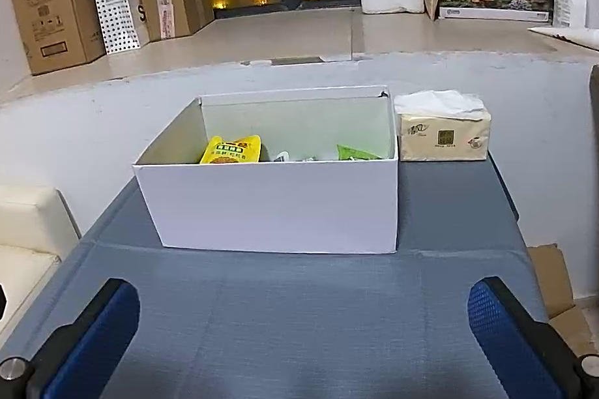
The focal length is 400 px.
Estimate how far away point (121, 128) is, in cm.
78.8
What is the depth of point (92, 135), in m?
0.808
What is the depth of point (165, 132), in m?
0.496
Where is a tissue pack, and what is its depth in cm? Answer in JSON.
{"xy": [442, 126], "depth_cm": 54.2}
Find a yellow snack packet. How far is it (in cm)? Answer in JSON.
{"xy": [231, 151], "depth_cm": 56.0}
